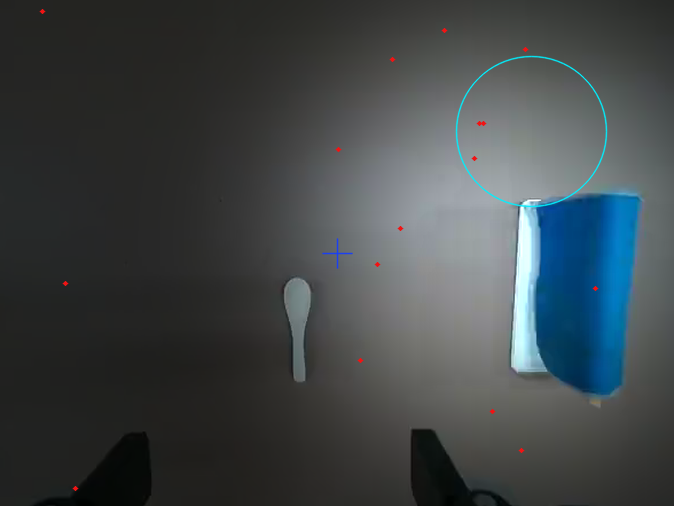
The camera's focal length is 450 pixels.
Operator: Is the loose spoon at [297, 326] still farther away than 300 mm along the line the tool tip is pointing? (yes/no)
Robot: yes
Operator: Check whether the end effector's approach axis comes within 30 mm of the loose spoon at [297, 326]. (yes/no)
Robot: no
